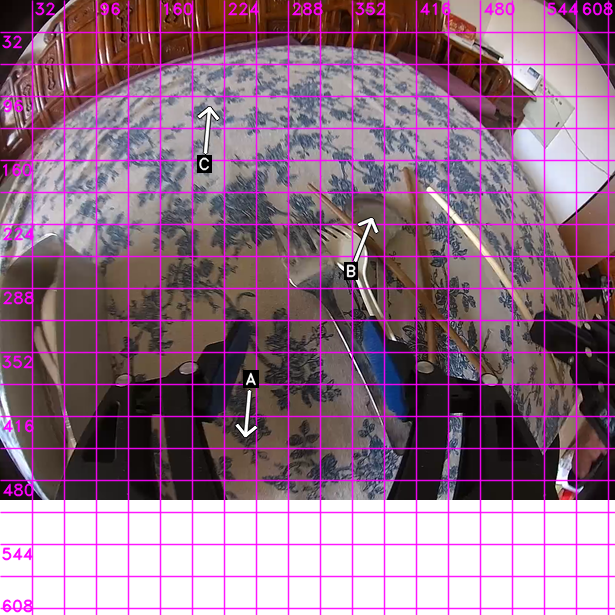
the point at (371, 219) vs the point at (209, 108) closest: point at (371, 219)
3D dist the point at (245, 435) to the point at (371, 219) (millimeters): 164
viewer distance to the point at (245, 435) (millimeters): 105
